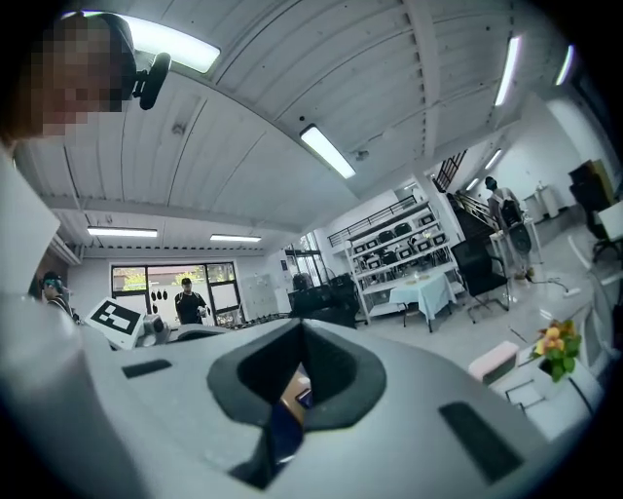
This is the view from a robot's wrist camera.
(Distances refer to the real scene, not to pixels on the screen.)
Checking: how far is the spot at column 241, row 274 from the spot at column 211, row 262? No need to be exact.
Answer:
1.0 m
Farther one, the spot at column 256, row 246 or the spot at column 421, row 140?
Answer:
The spot at column 256, row 246
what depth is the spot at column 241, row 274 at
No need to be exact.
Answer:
4.2 m
